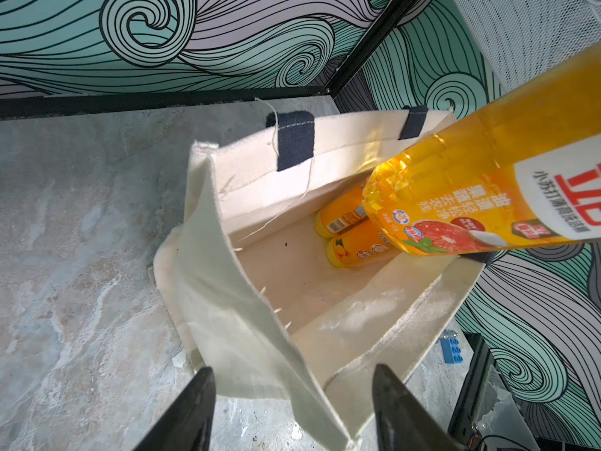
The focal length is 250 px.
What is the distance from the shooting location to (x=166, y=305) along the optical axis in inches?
11.48

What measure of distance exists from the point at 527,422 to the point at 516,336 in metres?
0.243

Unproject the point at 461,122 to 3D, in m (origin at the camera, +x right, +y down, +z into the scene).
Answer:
(0.109, -0.065, 0.177)

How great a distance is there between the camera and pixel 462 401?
1.764ft

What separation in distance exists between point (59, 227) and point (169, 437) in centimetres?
30.9

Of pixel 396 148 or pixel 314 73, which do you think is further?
pixel 314 73

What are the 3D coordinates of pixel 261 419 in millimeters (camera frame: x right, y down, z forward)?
(-49, 227, 310)

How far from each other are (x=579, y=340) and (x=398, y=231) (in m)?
0.616

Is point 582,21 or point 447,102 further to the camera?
point 447,102

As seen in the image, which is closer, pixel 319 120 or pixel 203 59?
pixel 319 120

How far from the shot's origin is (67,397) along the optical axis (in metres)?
0.225

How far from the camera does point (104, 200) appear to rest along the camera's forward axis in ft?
0.969

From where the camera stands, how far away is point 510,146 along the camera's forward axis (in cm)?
15.1

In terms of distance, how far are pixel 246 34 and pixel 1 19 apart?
11.44 inches

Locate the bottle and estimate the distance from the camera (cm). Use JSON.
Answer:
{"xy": [483, 184], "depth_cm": 17.1}

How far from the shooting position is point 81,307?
252mm

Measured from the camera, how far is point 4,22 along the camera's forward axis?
0.793 feet

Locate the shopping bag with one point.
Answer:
(211, 273)

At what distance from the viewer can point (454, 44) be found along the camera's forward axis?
522 mm
